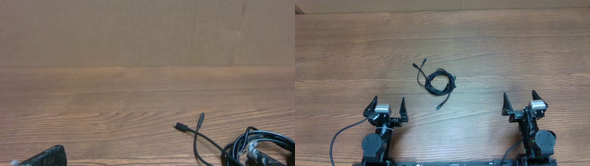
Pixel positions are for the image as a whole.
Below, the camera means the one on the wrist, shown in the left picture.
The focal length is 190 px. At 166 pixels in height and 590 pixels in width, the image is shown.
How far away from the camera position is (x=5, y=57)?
0.598 meters

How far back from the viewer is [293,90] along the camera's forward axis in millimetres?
467

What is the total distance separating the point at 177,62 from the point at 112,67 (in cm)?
21.4

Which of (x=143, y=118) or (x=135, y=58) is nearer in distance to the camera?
(x=143, y=118)

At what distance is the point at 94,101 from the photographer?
0.438m

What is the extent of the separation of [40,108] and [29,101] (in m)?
0.043

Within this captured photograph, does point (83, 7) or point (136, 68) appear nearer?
point (83, 7)

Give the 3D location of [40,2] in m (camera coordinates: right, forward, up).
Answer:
(-0.291, 0.529, 0.219)

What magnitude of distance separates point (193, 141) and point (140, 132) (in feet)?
0.324

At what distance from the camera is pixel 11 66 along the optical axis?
2.012ft

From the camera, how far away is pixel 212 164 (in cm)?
27.6

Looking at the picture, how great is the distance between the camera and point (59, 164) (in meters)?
0.089

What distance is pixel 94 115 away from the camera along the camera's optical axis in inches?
15.42

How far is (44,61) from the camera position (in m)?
0.607

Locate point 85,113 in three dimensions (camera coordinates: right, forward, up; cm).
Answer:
(-13.1, 39.8, -6.5)

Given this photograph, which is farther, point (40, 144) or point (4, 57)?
point (4, 57)

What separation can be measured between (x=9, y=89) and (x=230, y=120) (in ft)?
1.807
